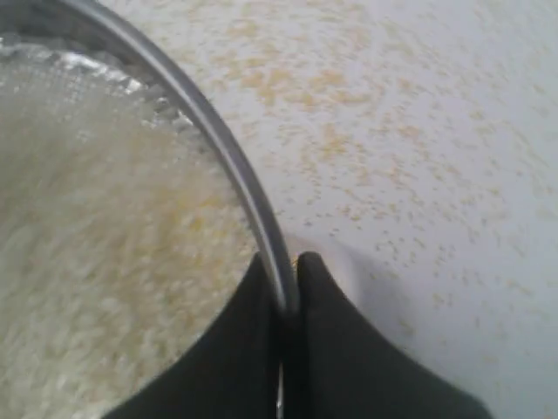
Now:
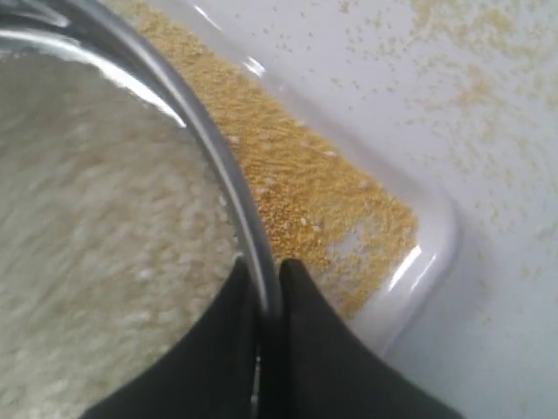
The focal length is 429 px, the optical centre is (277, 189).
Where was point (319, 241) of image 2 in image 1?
hidden
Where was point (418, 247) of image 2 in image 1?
hidden
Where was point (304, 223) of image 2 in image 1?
hidden
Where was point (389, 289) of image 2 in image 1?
hidden
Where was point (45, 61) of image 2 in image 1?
out of view
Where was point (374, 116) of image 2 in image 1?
[283, 197]
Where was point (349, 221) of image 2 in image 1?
hidden
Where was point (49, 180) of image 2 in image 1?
out of view
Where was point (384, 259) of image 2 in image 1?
hidden
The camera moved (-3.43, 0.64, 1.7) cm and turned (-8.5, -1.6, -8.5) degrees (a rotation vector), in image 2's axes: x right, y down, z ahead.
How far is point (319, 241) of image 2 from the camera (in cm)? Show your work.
Match in image 1: hidden, so can't triangulate
Depth ≈ 19.4 cm
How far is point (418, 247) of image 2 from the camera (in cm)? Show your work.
Match in image 1: hidden, so can't triangulate
Depth ≈ 19.2 cm
